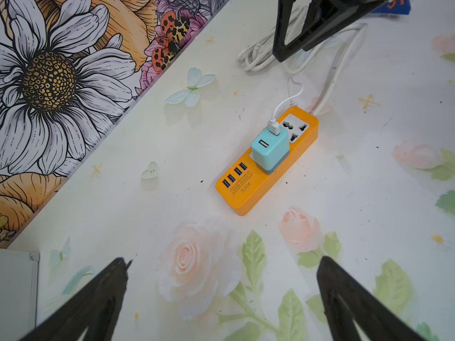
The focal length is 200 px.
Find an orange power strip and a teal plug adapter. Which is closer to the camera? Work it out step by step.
Orange power strip: at (266, 181), depth ≈ 25.9 cm
Teal plug adapter: at (269, 150), depth ≈ 22.0 cm
Depths: 22.0 < 25.9
Closer: teal plug adapter
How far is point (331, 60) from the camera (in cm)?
35.1
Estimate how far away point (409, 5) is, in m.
0.318
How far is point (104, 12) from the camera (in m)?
0.397
